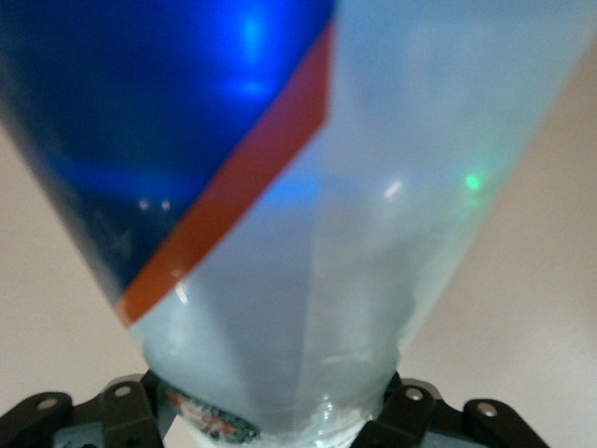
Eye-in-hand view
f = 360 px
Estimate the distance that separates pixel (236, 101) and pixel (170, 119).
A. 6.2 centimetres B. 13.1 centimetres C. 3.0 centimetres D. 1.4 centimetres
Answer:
C
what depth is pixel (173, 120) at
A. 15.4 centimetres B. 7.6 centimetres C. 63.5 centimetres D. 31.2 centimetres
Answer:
A
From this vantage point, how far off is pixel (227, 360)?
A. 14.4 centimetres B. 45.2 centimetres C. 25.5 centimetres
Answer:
A
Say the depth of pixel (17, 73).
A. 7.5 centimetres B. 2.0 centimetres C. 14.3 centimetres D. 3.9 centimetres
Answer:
C
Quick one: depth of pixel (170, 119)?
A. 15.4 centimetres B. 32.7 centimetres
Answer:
A
